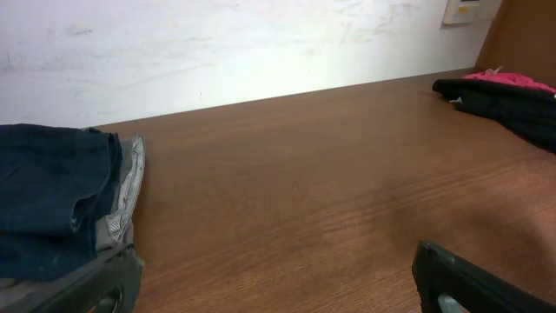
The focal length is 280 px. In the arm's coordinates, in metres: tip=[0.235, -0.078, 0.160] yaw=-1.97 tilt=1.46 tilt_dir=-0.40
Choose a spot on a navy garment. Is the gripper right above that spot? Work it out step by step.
Navy garment: at (48, 200)
Spot straight below the gripper: below the image
Offset right in the image ≈ -0.205 m
Offset up in the image ≈ 0.126 m
Image right, in the arm's axes = (cos(yaw), sin(yaw)) = (cos(-1.97), sin(-1.97)) = (-0.389, -0.921)
Image up, in the arm's axes = (-sin(yaw), cos(yaw)) = (0.921, -0.389)
Move = offset right * image right + offset up * image up = -0.205 * (-0.389, -0.921) + 0.126 * (0.921, -0.389) = (0.196, 0.140) m
New position = tip + move = (0.235, -0.078) + (0.196, 0.140) = (0.431, 0.062) m
Length of the move = sqrt(0.196^2 + 0.140^2) = 0.241 m
Lined up (within 0.02 m)? 0.241 >= 0.02, so no
